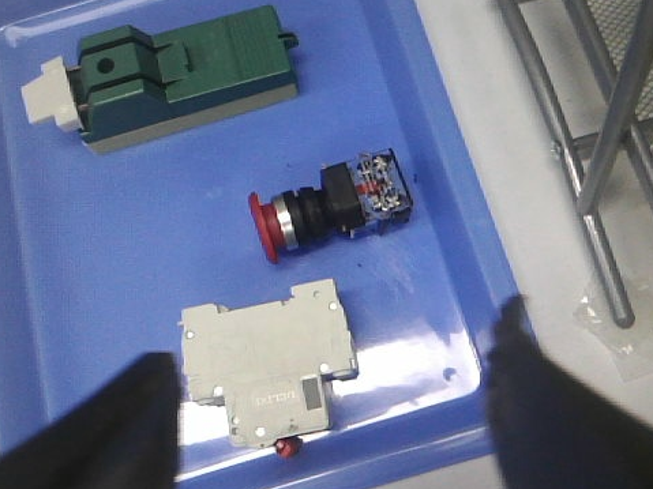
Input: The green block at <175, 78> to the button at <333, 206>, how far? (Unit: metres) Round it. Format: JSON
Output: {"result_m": 0.11}
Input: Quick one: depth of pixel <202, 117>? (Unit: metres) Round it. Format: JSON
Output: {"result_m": 0.37}
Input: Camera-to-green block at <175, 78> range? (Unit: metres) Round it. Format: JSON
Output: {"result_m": 0.35}
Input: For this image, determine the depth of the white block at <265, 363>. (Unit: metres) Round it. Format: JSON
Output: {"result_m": 0.30}
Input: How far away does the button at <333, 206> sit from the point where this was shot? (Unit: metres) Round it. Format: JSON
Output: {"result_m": 0.33}
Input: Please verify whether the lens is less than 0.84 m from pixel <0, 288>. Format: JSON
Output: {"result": true}
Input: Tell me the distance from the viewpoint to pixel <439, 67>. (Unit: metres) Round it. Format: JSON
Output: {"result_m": 0.38}
